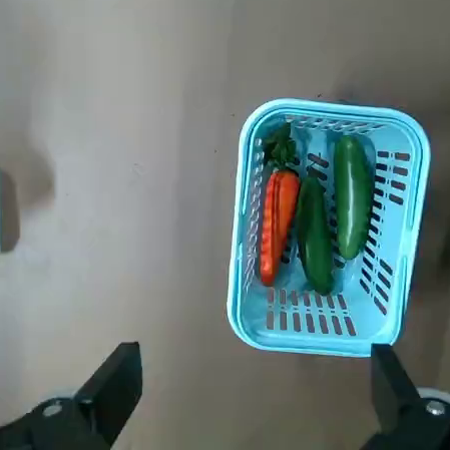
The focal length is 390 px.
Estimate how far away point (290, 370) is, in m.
0.611
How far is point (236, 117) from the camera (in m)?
0.539
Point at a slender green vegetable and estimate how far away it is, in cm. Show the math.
Pixel: (353, 178)
Opposite edges: (351, 136), (357, 254)
Span in pixels = sqrt((357 - 351)^2 + (254 - 136)^2) = 118 px
Actual span ≈ 16.0 cm
Depth = focal length * actual span / span in pixels = 390 * 16.0 / 118 = 52.9 cm
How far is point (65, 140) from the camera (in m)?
0.540
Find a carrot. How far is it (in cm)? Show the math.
Pixel: (282, 191)
Opposite edges: (265, 283), (285, 170)
Span in pixels = sqrt((285 - 265)^2 + (283 - 170)^2) = 115 px
Actual span ≈ 16.4 cm
Depth = focal length * actual span / span in pixels = 390 * 16.4 / 115 = 55.6 cm
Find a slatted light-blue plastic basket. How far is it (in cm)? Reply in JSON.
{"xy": [284, 317], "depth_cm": 48.6}
